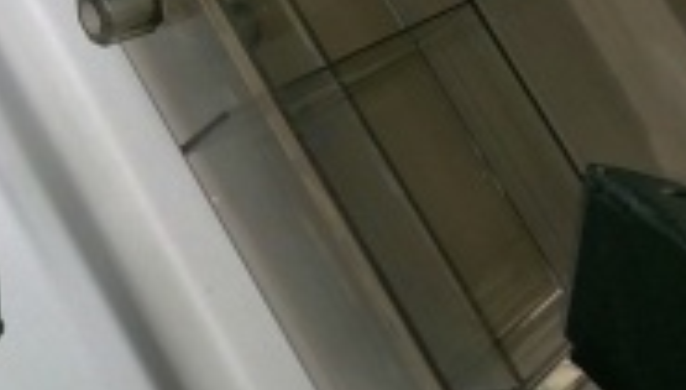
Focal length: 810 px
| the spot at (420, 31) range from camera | 14.9cm |
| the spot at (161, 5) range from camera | 12.2cm |
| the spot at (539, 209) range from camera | 14.6cm |
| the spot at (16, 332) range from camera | 14.9cm |
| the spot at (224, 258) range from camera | 17.9cm |
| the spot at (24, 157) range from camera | 15.9cm |
